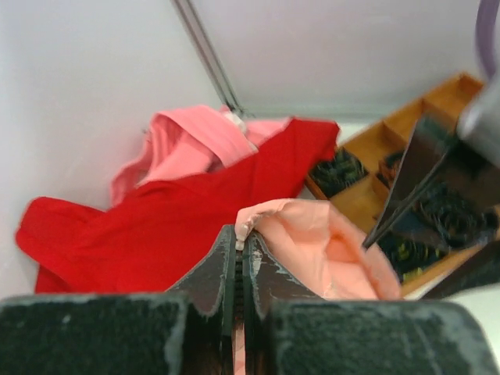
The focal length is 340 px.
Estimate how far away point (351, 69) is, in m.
0.679
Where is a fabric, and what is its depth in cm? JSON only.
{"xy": [121, 250], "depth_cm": 44.5}
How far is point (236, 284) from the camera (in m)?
0.087
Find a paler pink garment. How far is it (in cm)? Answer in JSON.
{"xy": [199, 138], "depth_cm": 53.4}
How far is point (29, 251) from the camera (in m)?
0.438
